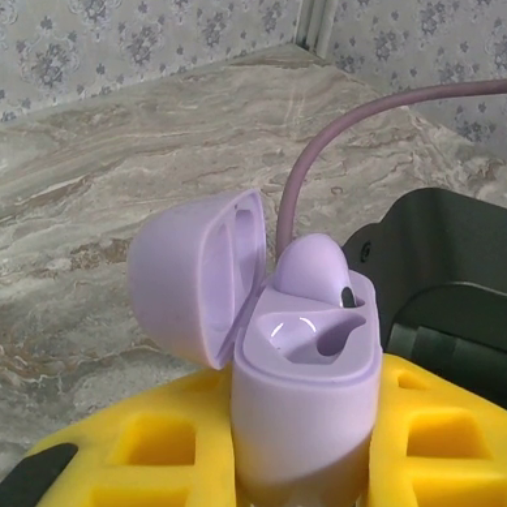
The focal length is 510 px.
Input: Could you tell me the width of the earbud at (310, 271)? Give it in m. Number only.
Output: 0.011
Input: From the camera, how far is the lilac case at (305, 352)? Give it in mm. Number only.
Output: 70
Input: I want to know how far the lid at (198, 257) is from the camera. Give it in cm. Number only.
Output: 6.3
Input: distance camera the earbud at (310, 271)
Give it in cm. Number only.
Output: 7.4
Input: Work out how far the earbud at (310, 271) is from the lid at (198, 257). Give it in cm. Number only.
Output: 1.8
